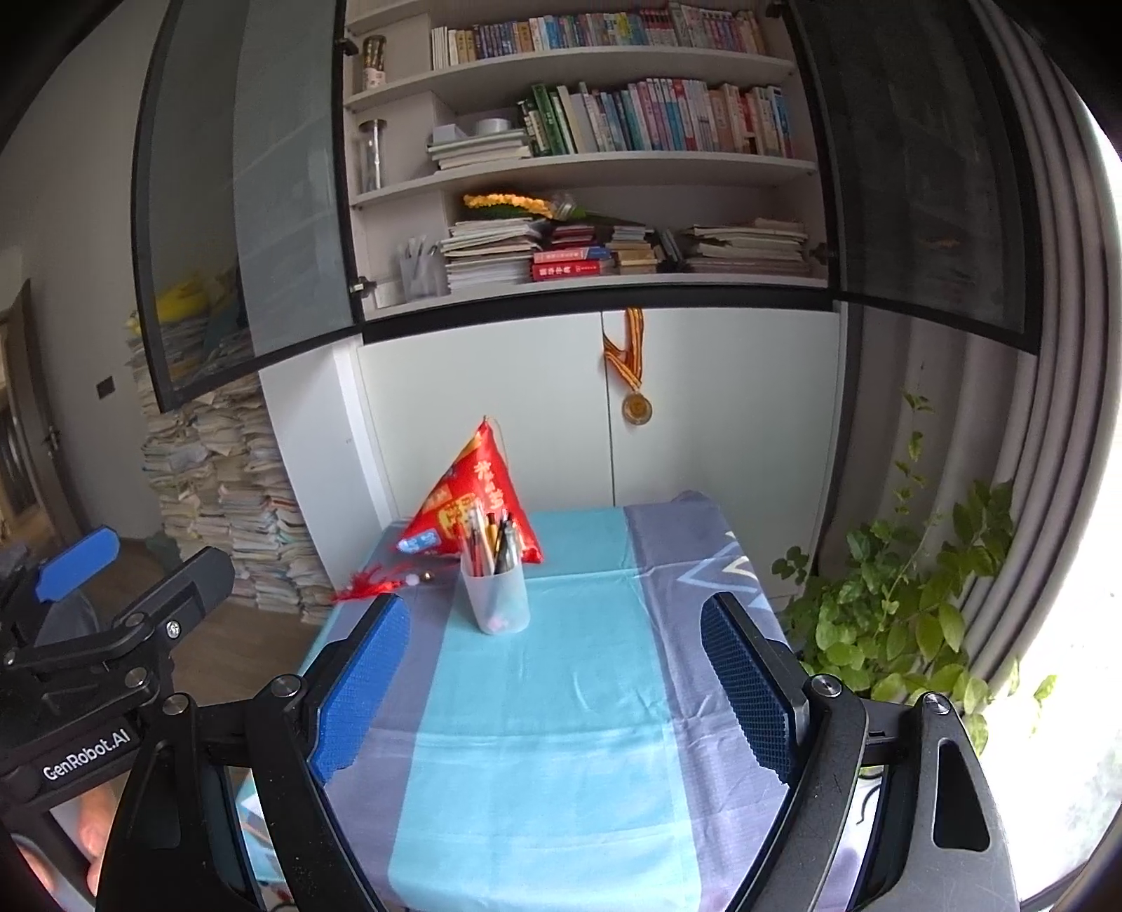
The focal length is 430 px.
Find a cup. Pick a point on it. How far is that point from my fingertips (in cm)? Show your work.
Where the fingertips would meet: pixel (560, 598), depth ≈ 12.9 cm
Cup: pixel (500, 602), depth ≈ 46.4 cm
Ahead = object depth − fingertip depth = 46.4 − 12.9 = 33.5 cm
Right of the fingertips ≈ -6.4 cm
Down from the fingertips ≈ 10.1 cm
Straight-line distance = √(ahead² + right² + down²) = √(33.5² + (-6.4)² + 10.1²) = 35.6 cm
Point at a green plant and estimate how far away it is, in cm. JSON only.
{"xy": [886, 628], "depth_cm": 51.1}
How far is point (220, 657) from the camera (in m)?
1.044
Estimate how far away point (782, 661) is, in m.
0.080
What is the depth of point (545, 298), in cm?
78.6
